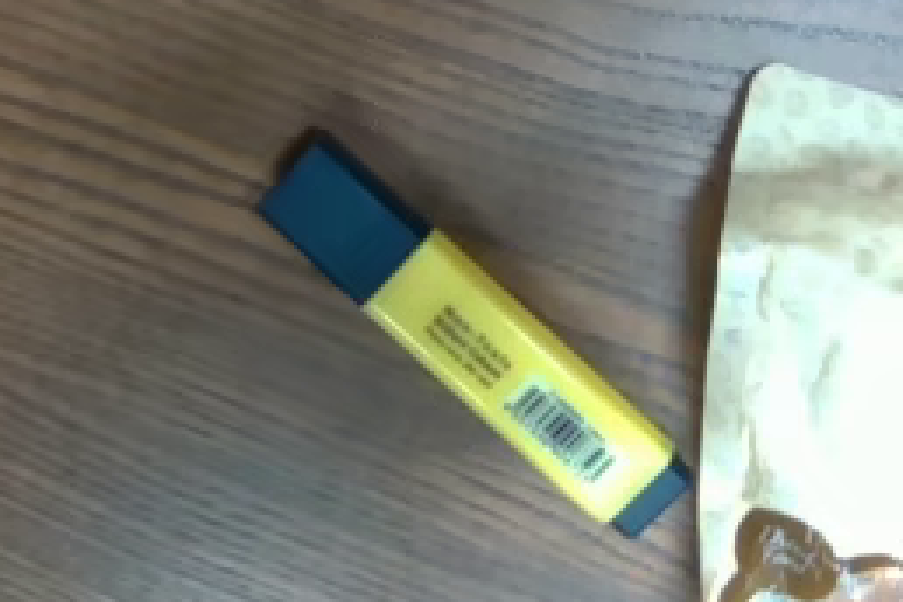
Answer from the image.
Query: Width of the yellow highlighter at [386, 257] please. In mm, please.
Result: 24 millimetres
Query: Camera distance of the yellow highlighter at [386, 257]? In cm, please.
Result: 25.1 centimetres
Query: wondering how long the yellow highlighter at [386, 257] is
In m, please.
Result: 0.113 metres
